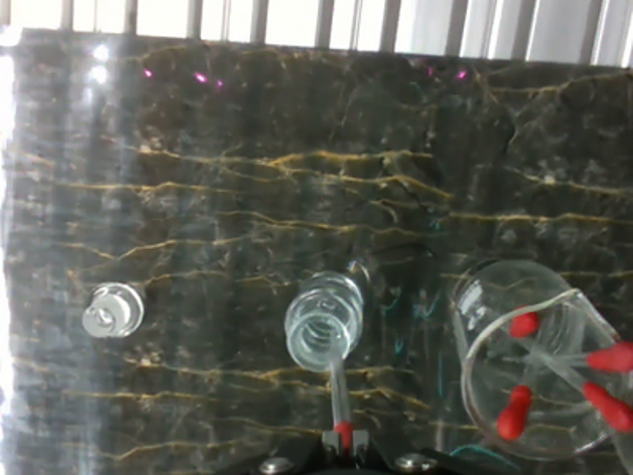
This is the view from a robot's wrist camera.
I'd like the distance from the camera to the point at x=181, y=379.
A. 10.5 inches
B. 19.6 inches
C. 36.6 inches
B. 19.6 inches
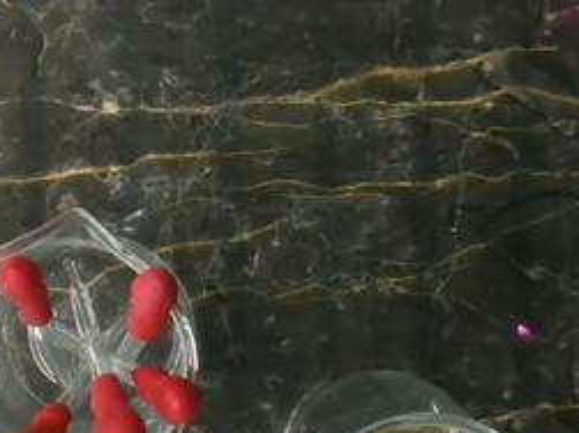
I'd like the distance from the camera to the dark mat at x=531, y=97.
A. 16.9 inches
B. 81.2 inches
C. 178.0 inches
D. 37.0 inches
A. 16.9 inches
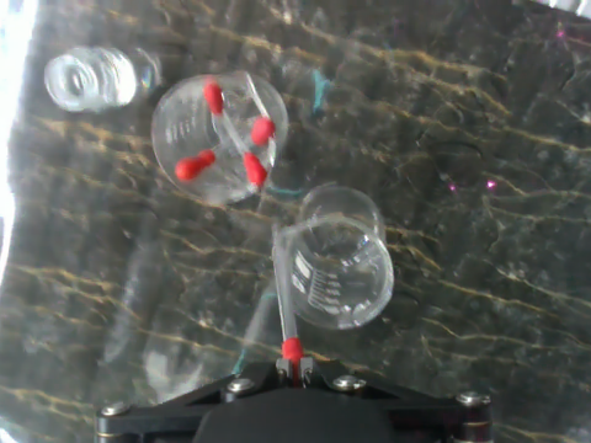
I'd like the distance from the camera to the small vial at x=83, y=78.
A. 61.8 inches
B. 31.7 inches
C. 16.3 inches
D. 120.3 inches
C. 16.3 inches
